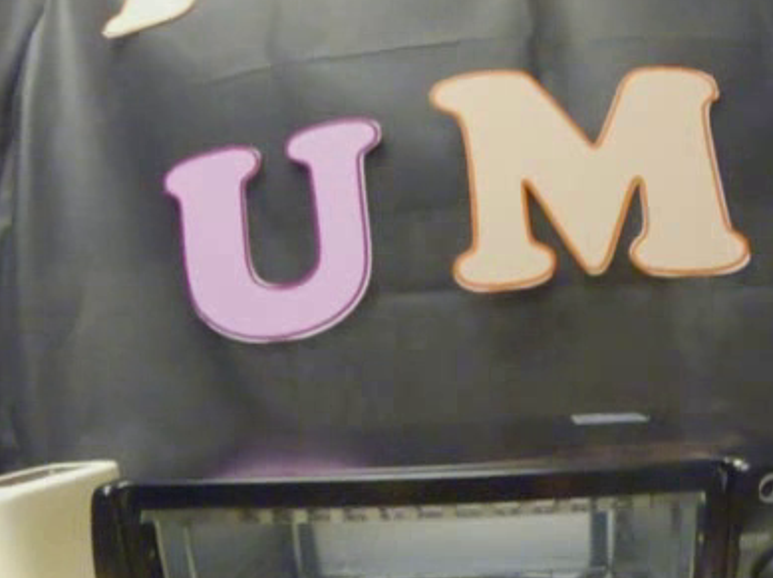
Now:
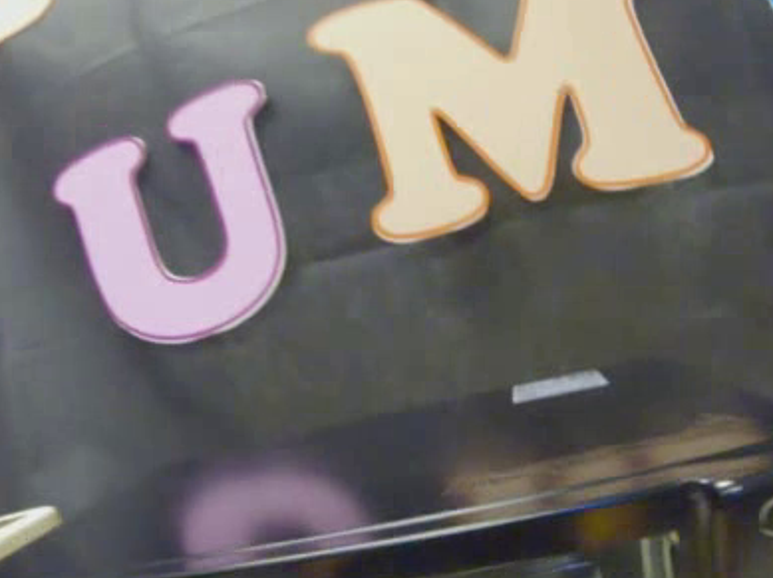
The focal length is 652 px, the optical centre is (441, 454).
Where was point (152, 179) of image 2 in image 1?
[260, 190]
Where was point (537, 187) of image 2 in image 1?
[597, 263]
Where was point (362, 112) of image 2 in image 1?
[463, 169]
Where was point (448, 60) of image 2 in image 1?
[544, 137]
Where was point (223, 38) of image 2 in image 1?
[350, 75]
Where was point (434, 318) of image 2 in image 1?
[485, 363]
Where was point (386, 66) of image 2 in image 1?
[491, 133]
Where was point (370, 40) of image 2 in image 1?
[481, 107]
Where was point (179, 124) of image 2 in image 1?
[297, 145]
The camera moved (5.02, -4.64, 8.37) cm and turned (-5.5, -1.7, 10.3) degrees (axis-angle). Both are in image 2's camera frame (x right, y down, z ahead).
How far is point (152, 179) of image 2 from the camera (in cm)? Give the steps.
In image 1: (260, 190)
Lens distortion: too large to triangulate
Estimated depth ≈ 62.2 cm
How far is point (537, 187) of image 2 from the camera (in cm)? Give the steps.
In image 1: (597, 263)
Lens distortion: too large to triangulate
Estimated depth ≈ 57.2 cm
